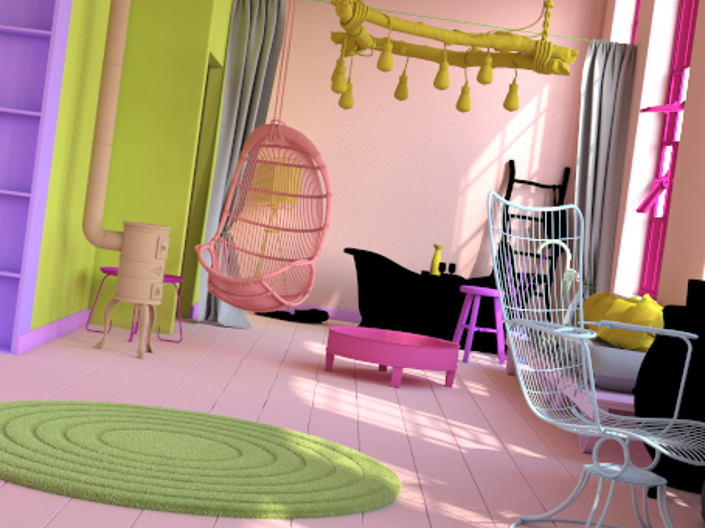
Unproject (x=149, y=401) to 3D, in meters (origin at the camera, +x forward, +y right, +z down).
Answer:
(6.91, -1.02, 0.69)

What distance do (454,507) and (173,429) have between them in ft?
4.22

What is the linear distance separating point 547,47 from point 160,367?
3.07 m

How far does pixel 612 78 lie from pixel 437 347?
3.18 metres

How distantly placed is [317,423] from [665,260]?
3.48 metres

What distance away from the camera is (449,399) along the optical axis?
860cm

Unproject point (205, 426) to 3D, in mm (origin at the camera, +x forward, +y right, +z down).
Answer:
(6083, -651, 718)

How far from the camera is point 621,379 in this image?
292 inches

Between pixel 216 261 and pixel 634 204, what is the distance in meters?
3.46

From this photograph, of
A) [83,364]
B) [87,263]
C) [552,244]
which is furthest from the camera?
[552,244]

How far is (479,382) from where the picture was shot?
9753mm

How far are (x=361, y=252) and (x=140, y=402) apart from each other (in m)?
5.40

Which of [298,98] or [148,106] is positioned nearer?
[148,106]

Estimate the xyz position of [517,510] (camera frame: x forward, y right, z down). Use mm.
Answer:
(5549, 653, 977)

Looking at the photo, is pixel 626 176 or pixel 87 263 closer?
pixel 87 263

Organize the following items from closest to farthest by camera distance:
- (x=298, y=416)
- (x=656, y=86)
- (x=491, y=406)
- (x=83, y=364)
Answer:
(x=298, y=416) < (x=83, y=364) < (x=491, y=406) < (x=656, y=86)

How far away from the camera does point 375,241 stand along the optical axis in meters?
13.3

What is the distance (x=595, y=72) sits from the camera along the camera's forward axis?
37.2ft

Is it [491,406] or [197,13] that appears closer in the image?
[491,406]

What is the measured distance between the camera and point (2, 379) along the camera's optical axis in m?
6.92

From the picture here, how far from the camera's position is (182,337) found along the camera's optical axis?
9971 millimetres

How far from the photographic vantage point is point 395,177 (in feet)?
43.6

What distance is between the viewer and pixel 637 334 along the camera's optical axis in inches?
323
